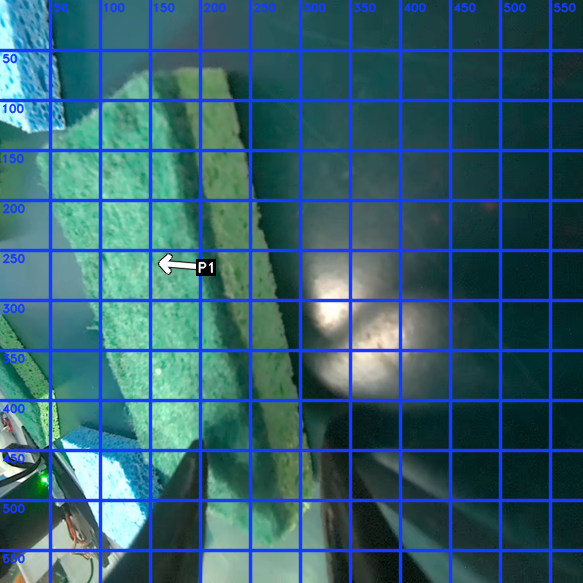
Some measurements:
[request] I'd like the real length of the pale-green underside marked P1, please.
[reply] 4.3 inches
